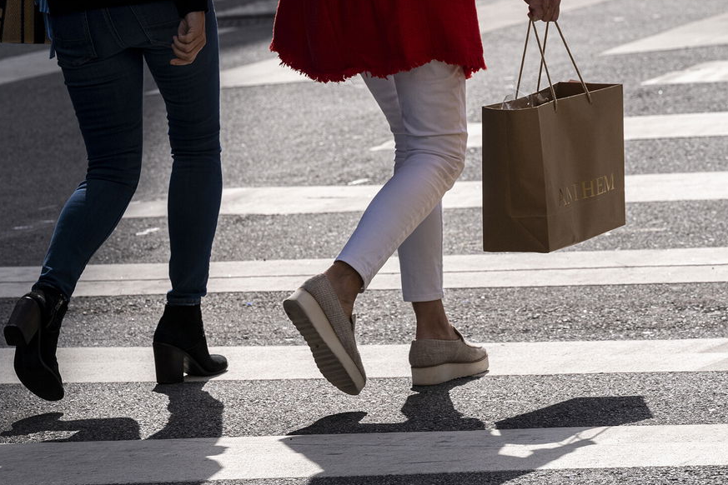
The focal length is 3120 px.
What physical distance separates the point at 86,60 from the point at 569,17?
1305 centimetres

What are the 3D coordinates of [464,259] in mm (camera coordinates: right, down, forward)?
(346, 59, 10694)

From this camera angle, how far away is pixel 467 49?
25.4 ft

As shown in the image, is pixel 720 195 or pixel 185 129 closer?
pixel 185 129

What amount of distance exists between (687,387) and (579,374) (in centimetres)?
43

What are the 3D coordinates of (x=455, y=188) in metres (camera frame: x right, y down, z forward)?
(0.38, -0.22, 12.82)

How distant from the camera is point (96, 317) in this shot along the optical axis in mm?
9888

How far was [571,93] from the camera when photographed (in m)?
8.36

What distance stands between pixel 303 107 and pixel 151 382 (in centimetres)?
798

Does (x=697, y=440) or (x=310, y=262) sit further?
(x=310, y=262)

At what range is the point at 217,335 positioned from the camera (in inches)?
368

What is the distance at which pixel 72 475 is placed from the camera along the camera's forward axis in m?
7.16

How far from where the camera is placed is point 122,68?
810 centimetres

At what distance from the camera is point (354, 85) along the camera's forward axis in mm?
17383

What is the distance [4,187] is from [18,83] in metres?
5.69

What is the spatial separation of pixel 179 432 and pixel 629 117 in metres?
7.48

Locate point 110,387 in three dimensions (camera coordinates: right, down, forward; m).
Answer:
(-0.69, 0.39, 8.48)

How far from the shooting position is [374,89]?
318 inches

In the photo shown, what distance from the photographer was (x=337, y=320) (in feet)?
24.9

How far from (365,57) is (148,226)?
4.57 m

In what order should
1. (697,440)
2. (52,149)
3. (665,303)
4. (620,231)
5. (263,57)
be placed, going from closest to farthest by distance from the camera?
(697,440) < (665,303) < (620,231) < (52,149) < (263,57)

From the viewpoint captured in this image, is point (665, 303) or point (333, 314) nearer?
point (333, 314)

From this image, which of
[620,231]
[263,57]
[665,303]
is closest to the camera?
[665,303]
